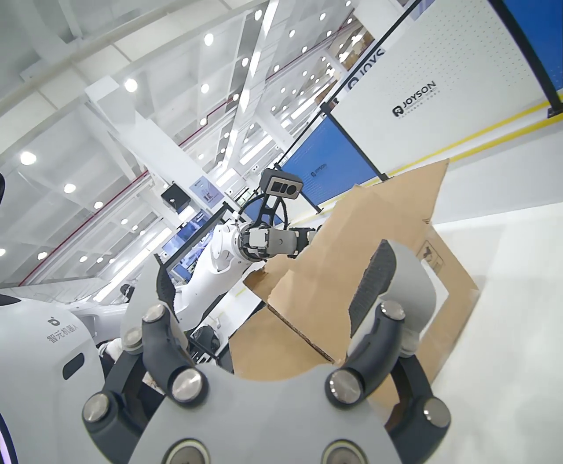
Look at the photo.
Along the camera's viewing axis, the spot at pixel 506,145 is 1.37 metres out.
Along the camera's viewing axis, the spot at pixel 152,235 is 5.92 metres out.
Along the camera's viewing axis, the spot at pixel 71,393 is 0.30 metres out.
